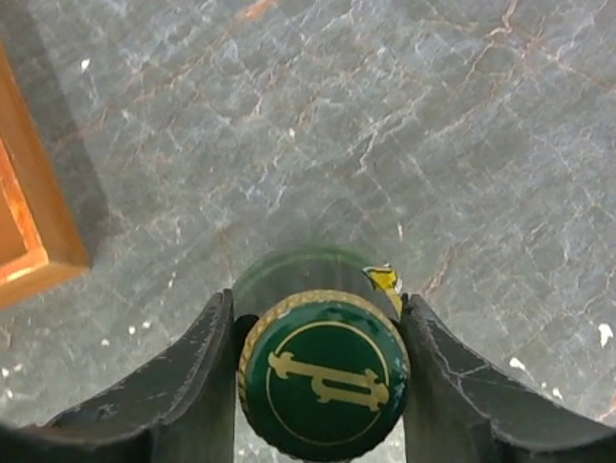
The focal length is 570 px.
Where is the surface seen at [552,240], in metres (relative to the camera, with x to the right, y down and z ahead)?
(0.122, 0.005, 0.278)

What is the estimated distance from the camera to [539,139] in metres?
0.284

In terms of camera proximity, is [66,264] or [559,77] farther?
[559,77]

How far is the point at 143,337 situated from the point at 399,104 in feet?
0.553

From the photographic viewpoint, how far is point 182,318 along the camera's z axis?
0.271 meters

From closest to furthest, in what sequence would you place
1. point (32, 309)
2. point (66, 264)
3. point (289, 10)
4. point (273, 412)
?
1. point (273, 412)
2. point (66, 264)
3. point (32, 309)
4. point (289, 10)

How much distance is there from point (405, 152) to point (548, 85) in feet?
0.273

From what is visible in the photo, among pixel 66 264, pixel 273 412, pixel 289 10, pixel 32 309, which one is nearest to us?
pixel 273 412

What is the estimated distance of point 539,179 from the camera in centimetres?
28.2

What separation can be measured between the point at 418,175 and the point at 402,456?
0.256m

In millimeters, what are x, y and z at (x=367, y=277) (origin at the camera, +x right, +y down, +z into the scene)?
(16, 12, 148)

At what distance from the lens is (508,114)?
28.6 centimetres

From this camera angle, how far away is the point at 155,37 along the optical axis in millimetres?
288

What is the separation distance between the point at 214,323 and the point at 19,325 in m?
0.180

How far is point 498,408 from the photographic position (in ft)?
0.262

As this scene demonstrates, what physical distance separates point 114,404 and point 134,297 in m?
0.198

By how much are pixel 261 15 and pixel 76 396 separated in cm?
20.5

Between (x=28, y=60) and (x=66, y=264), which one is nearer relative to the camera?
(x=66, y=264)

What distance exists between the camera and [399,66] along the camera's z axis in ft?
0.946

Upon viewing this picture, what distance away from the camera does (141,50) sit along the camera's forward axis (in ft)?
0.942

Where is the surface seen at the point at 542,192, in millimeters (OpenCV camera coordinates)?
(118, -19, 281)

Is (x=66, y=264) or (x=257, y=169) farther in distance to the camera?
(x=257, y=169)

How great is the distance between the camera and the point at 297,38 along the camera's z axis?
0.289 metres
